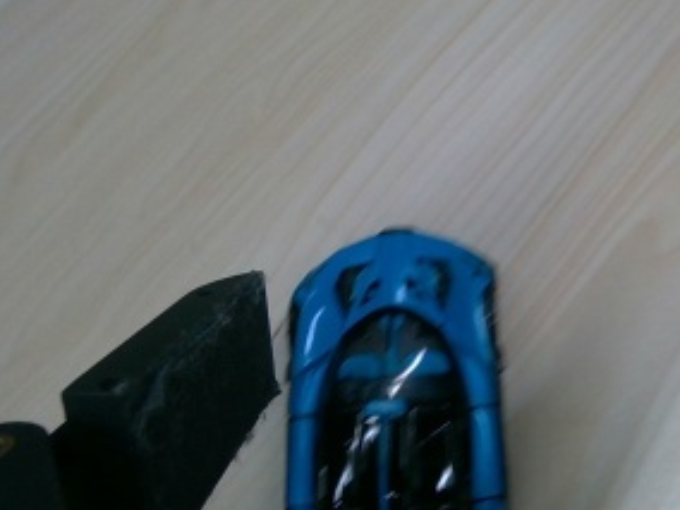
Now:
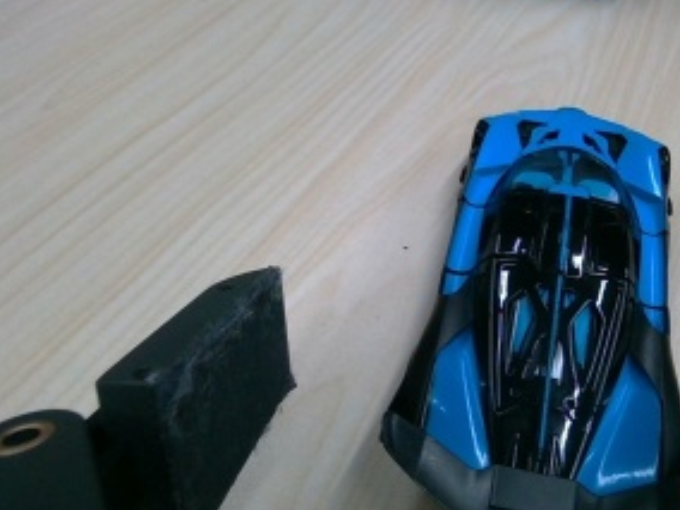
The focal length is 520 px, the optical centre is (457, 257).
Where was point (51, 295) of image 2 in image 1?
[458, 139]
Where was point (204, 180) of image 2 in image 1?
[562, 44]
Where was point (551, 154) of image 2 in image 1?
moved
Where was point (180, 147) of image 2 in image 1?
[531, 9]
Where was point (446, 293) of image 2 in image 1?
moved
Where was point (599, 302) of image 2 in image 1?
moved
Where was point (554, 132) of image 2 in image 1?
moved
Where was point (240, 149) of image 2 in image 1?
[588, 15]
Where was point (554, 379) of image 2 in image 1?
moved
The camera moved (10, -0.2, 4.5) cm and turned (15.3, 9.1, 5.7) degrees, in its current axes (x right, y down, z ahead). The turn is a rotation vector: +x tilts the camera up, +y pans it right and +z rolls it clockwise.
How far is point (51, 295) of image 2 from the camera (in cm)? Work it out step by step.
Match in image 1: (458, 139)
Lens distortion: small
With the camera's turn undone = (458, 139) rotated by (-15.3, -9.1, -5.7) degrees = (371, 284)
Shift in x = 371 - 51 = 320 px
Pixels from centre = 371 - 457 = -86 px
Depth = (focal length · move right - pixels from centre · move ahead) / shift = (520 · 10 - (-86) · 4.5) / 320 = (5200 - (-387)) / 320 = 5587 / 320 = 17.5 cm
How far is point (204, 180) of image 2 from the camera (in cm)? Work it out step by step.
Match in image 1: (562, 44)
Lens distortion: small
With the camera's turn undone = (562, 44) rotated by (-15.3, -9.1, -5.7) degrees = (460, 191)
Shift in x = 460 - 204 = 256 px
Pixels from centre = 460 - 457 = 3 px
Depth = (focal length · move right - pixels from centre · move ahead) / shift = (520 · 10 - 3 · 4.5) / 256 = (5200 - 13.5) / 256 = 5186.5 / 256 = 20.3 cm
